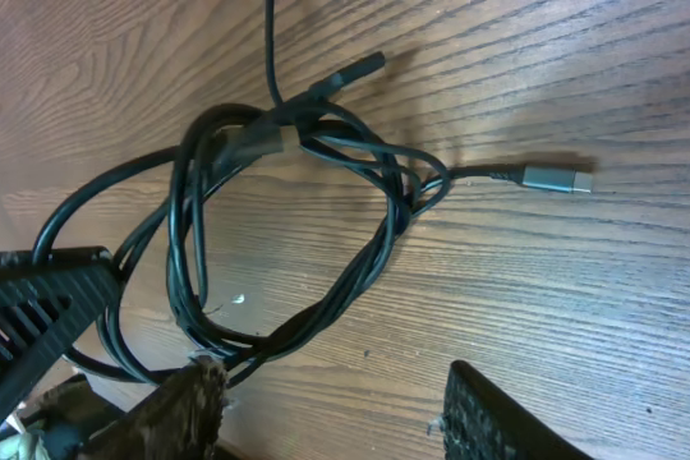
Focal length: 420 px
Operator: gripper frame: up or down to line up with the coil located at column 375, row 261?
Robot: down
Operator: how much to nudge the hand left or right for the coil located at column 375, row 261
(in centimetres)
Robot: right 1.9 centimetres
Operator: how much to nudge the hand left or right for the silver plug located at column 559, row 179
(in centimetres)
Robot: right 9.7 centimetres
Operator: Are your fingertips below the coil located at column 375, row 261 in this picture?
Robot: yes
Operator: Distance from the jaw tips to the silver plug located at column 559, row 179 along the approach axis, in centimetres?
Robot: 10.5 centimetres
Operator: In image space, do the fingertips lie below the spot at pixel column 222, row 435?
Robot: no
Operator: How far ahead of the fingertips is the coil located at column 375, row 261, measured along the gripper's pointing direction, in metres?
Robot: 0.135 metres
